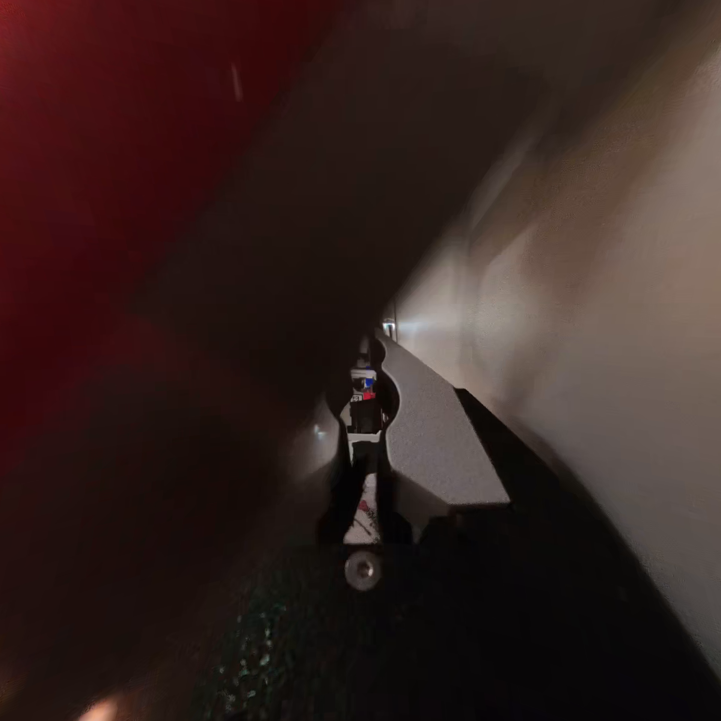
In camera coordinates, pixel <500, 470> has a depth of 7 cm.
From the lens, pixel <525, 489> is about 7 cm away.
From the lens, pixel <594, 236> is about 6 cm away.
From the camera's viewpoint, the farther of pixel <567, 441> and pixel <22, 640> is pixel <567, 441>.
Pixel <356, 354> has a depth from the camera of 8 cm.
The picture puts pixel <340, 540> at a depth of 8 cm.
